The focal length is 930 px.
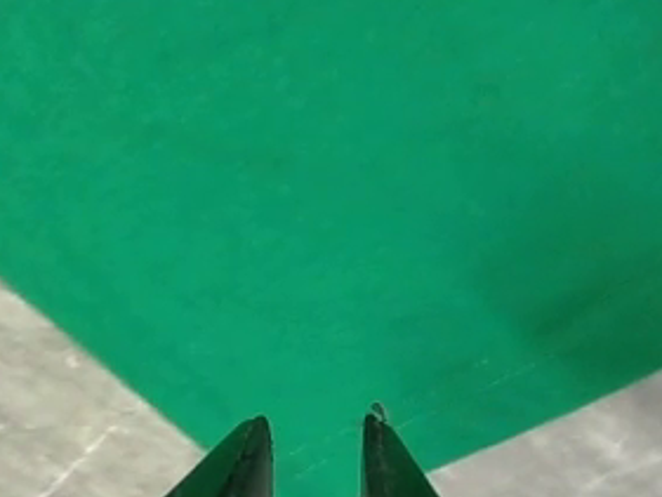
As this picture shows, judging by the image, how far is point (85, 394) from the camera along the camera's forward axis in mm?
237

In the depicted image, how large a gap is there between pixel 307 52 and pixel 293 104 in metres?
0.011

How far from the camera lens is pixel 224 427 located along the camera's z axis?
232mm

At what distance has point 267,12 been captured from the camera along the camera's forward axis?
171 millimetres

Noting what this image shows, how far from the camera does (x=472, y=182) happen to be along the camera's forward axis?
180 mm

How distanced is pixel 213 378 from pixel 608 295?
0.095 m

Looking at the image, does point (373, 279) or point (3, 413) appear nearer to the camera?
point (373, 279)

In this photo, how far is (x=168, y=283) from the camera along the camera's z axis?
0.211 meters

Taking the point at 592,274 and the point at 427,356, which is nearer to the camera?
the point at 592,274

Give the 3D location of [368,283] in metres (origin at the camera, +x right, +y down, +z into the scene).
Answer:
(0.008, 0.008, 0.198)

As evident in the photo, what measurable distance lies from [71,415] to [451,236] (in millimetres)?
118

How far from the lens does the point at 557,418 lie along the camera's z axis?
20.7cm

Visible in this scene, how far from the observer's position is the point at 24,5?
7.11 inches

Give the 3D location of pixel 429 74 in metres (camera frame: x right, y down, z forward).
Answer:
(0.018, -0.031, 0.170)

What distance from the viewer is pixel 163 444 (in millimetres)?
242

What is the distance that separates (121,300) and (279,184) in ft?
0.174

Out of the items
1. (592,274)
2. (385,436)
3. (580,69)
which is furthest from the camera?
(592,274)

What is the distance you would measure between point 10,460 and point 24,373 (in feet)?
0.122

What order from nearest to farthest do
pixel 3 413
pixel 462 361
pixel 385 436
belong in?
pixel 385 436, pixel 462 361, pixel 3 413

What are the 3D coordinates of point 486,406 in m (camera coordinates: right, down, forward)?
(0.036, 0.036, 0.210)

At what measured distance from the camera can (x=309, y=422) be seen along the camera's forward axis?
8.86 inches

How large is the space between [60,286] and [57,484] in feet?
0.243
